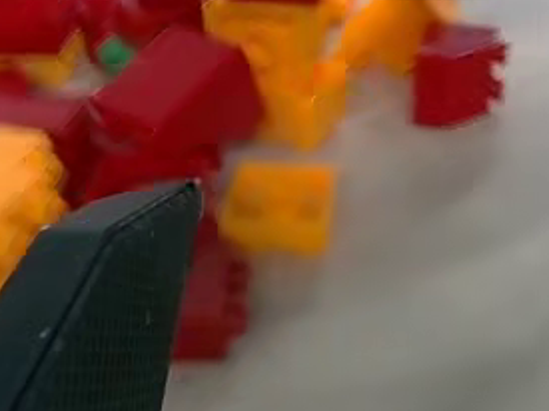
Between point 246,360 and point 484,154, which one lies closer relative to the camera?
point 246,360

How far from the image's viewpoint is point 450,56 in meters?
0.271

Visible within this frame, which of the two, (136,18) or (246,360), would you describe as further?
(136,18)

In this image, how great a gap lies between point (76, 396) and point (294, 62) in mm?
210

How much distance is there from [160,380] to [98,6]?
0.247 meters

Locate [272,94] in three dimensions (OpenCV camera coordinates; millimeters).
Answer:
(0, -38, 271)

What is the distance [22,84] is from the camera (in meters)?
0.298

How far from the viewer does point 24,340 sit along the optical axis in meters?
0.068

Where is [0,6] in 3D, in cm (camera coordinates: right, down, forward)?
(-9.9, -7.3, 30.4)

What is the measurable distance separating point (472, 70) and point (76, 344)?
23.4 centimetres

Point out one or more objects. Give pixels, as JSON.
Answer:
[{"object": "green block", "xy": [116, 52]}]

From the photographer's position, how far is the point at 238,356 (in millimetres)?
210

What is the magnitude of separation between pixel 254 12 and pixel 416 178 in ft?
0.259

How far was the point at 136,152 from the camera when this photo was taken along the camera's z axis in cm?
22.4

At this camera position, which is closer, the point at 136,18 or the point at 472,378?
the point at 472,378

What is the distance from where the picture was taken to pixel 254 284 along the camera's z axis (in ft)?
0.764

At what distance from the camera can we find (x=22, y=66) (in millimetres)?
313

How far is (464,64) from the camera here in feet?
0.902
